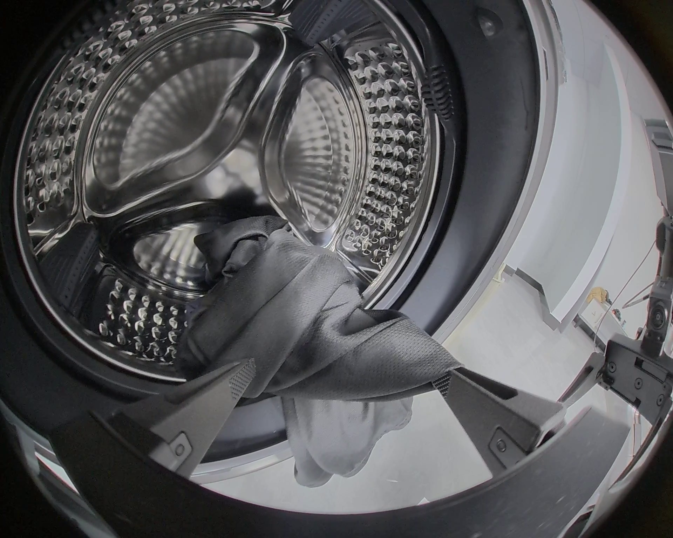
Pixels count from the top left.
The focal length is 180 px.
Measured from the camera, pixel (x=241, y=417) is 5 inches away.
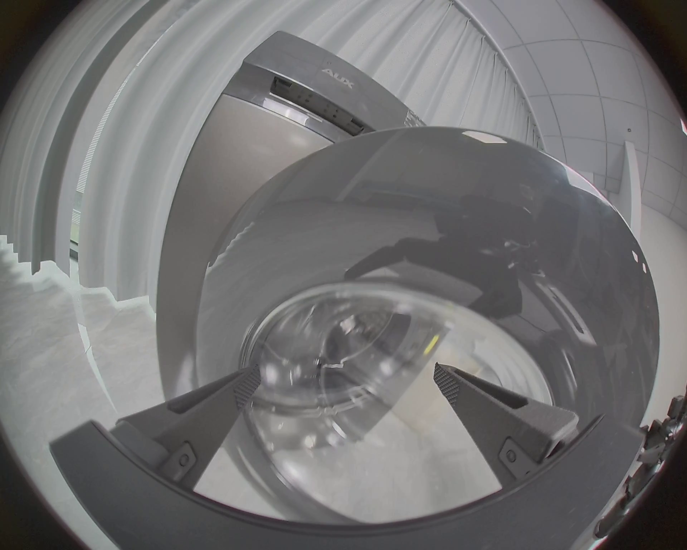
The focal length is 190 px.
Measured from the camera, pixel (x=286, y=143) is 7 inches away.
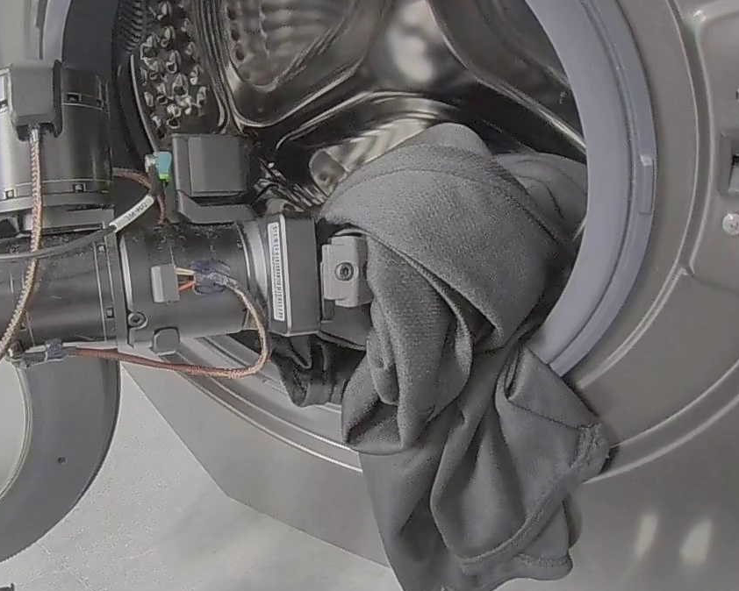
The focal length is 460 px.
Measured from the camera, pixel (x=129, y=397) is 35 inches away.
